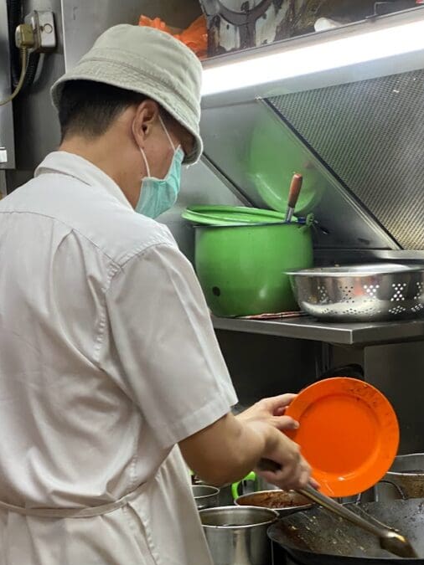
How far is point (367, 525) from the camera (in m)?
2.063
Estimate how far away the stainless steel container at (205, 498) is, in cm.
277.7
